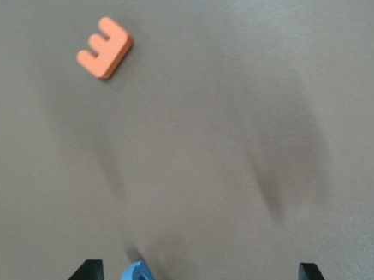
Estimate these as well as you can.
Prompt: Quick one: depth of the orange letter at column 105, row 48?
(A) 0.192 m
(B) 0.090 m
Response: (A) 0.192 m

Prompt: Compute the real length of the orange letter at column 105, row 48.
(A) 0.033 m
(B) 0.008 m
(C) 0.021 m
(D) 0.013 m
Response: (A) 0.033 m

Prompt: The orange letter at column 105, row 48 less wide than 0.04 m?
(A) No
(B) Yes
Response: (B) Yes

